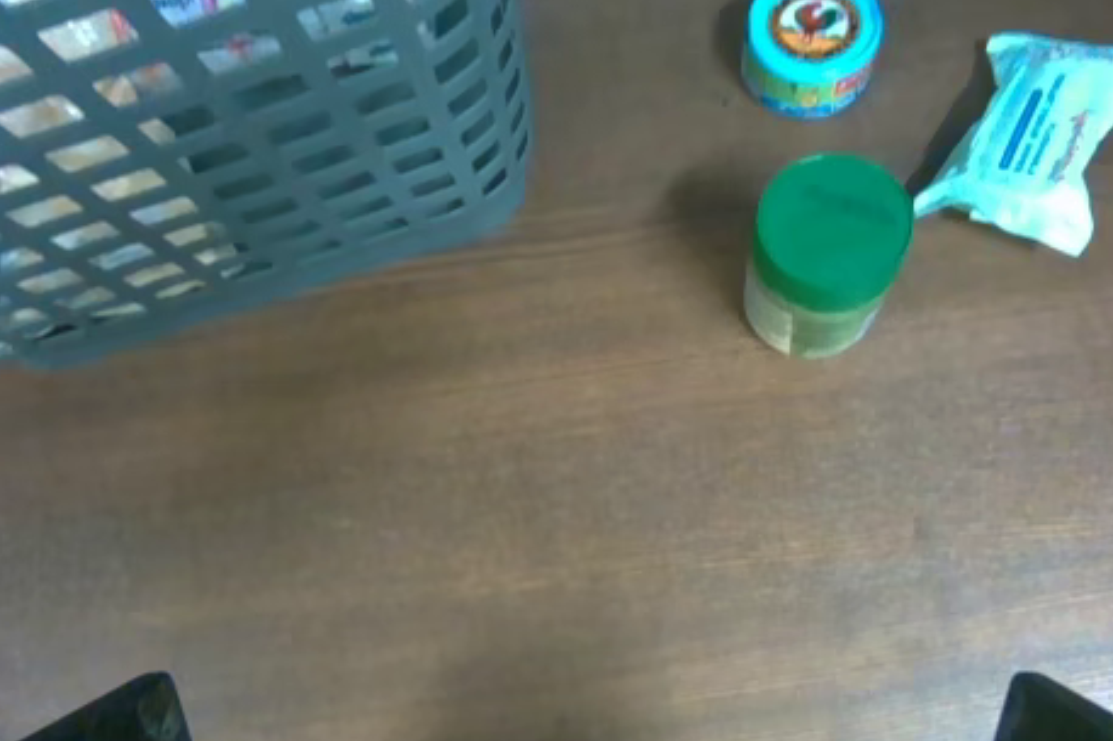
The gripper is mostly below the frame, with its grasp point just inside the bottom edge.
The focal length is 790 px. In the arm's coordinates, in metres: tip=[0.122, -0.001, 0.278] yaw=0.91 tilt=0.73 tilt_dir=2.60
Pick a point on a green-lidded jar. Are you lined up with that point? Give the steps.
Green-lidded jar: at (832, 229)
Where the gripper would land if lowered straight down: (663, 678)
Error right in the picture ≈ 0.077 m
Error up in the picture ≈ 0.184 m
Picture right, in the arm's axes = (cos(yaw), sin(yaw)) = (cos(0.91), sin(0.91)) = (0.614, 0.790)
Picture up, in the arm's axes = (-sin(yaw), cos(yaw)) = (-0.790, 0.614)
Move = error right × picture right + error up × picture up = 0.077 × (0.614, 0.790) + 0.184 × (-0.790, 0.614) = (-0.098, 0.174) m
New position = tip + move = (0.122, -0.001) + (-0.098, 0.174) = (0.024, 0.173) m
Distance to move = √((-0.098)² + 0.174²) = 0.200 m
Lined up (within 0.02 m)? 0.200 ≥ 0.02, so no
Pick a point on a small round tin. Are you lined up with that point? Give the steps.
Small round tin: at (815, 27)
Where the gripper would land if lowered straight down: (663, 678)
Error right in the picture ≈ 0.089 m
Error up in the picture ≈ 0.337 m
Picture right, in the arm's axes = (cos(yaw), sin(yaw)) = (cos(0.91), sin(0.91)) = (0.614, 0.790)
Picture up, in the arm's axes = (-sin(yaw), cos(yaw)) = (-0.790, 0.614)
Move = error right × picture right + error up × picture up = 0.089 × (0.614, 0.790) + 0.337 × (-0.790, 0.614) = (-0.212, 0.277) m
New position = tip + move = (0.122, -0.001) + (-0.212, 0.277) = (-0.090, 0.276) m
Distance to move = √((-0.212)² + 0.277²) = 0.349 m
Lined up (within 0.02 m)? 0.349 ≥ 0.02, so no
